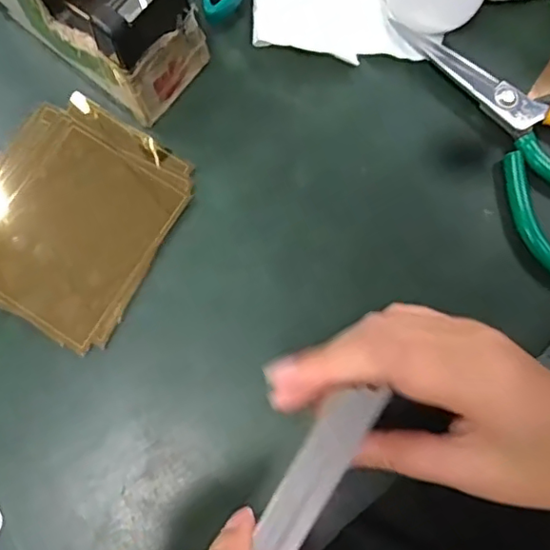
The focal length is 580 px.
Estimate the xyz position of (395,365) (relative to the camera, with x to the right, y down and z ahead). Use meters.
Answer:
(0.045, 0.034, 0.220)

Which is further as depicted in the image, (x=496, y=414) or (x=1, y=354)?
(x=1, y=354)

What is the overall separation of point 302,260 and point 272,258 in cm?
1.5

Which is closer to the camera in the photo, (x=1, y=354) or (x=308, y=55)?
(x=1, y=354)

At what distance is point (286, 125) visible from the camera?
0.315 meters

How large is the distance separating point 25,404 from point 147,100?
166 millimetres

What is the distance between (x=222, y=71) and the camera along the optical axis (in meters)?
0.316

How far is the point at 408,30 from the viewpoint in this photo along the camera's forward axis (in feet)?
1.067

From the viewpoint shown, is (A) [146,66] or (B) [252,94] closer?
(A) [146,66]

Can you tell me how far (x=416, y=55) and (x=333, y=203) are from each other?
0.317 ft

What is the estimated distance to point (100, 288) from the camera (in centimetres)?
29.1

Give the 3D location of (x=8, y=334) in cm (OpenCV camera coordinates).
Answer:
(-13.6, 3.0, 28.6)

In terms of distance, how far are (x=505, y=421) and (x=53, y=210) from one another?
23.2 cm

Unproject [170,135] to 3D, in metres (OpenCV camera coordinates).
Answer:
(-0.057, -0.076, 0.308)

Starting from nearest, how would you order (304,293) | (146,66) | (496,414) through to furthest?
1. (496,414)
2. (146,66)
3. (304,293)

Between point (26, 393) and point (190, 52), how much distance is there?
195mm

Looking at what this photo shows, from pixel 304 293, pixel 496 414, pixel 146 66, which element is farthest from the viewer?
pixel 304 293

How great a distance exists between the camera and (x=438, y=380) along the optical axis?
222 millimetres

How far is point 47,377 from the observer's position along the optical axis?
0.284 meters

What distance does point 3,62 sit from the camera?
31.8 cm

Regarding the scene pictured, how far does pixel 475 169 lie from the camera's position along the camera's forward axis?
12.47 inches

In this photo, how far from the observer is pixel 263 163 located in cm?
30.9

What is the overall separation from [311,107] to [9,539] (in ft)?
0.876
